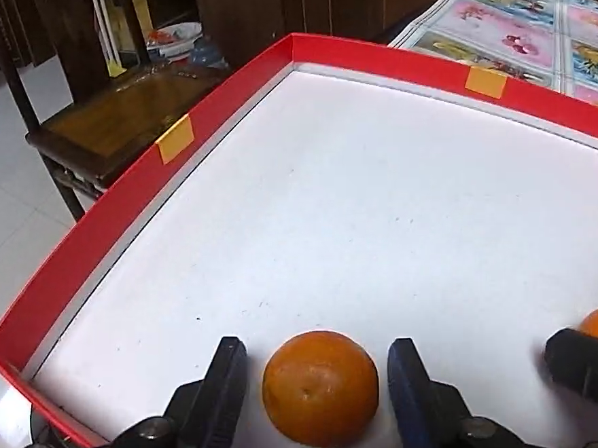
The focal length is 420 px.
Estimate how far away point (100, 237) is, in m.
0.15
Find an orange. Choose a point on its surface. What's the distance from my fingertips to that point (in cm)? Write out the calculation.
Where the fingertips would meet: pixel (316, 348), depth ≈ 13.1 cm
Orange: pixel (319, 385), depth ≈ 9.9 cm
Ahead = object depth - fingertip depth = 9.9 - 13.1 = -3.2 cm
Right of the fingertips ≈ 0.1 cm
Down from the fingertips ≈ 0.1 cm
Total distance = √(ahead² + right² + down²) = √((-3.2)² + 0.1² + 0.1²) = 3.2 cm
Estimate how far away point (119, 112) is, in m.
0.83
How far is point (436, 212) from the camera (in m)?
0.18
